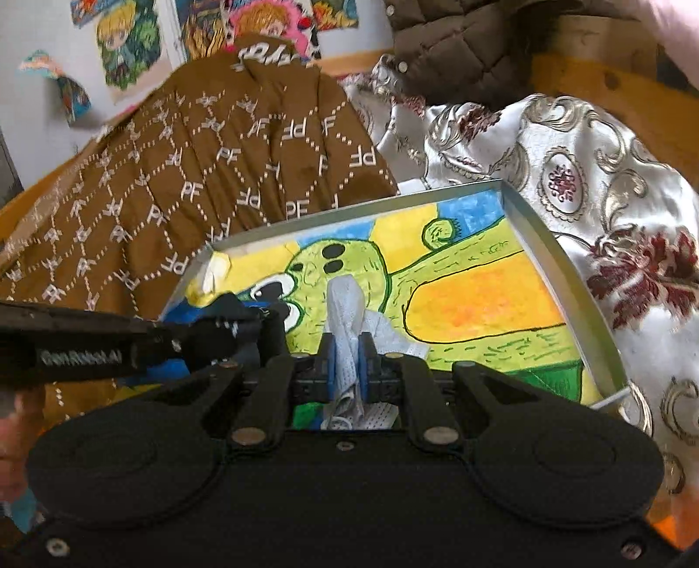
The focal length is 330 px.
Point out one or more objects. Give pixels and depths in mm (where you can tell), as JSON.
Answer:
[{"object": "silver floral cover", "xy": [589, 174], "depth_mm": 253}, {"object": "shallow metal tray", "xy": [563, 258]}, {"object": "white mesh face mask", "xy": [347, 306]}]

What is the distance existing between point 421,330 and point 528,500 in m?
0.204

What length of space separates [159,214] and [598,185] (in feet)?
1.736

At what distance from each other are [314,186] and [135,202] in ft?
0.893

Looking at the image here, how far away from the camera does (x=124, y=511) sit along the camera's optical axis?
0.101 ft

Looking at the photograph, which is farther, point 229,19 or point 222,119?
point 229,19

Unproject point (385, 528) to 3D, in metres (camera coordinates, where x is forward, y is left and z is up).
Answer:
(0.036, -0.004, -0.034)

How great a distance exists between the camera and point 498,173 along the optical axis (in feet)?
1.117

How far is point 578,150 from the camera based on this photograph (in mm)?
261

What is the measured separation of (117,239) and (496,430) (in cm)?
47.8

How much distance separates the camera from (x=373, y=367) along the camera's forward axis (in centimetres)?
11.1

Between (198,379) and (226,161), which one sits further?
(226,161)

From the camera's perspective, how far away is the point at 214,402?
0.230ft

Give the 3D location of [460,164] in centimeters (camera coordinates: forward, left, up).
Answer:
(41.5, -14.5, 17.0)

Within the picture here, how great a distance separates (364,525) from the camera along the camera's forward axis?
3.7cm

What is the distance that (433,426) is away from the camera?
0.062 m

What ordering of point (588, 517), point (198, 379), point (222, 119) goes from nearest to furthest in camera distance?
point (588, 517) < point (198, 379) < point (222, 119)

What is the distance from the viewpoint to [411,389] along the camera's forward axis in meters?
0.083
